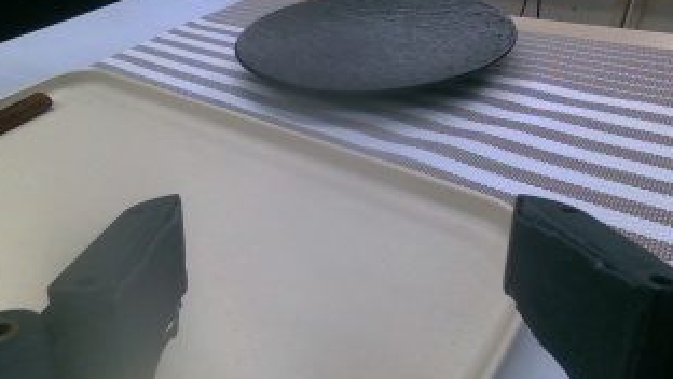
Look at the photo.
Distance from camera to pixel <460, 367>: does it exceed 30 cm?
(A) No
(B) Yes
A
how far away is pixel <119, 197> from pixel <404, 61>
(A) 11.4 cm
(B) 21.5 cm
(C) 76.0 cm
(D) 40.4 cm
B
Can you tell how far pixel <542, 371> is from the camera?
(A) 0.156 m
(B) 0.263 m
A
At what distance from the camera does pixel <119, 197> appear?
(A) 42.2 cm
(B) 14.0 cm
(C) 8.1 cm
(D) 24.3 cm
D
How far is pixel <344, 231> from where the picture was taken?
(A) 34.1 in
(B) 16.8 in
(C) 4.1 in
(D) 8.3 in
D
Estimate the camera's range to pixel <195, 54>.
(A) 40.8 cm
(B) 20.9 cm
A
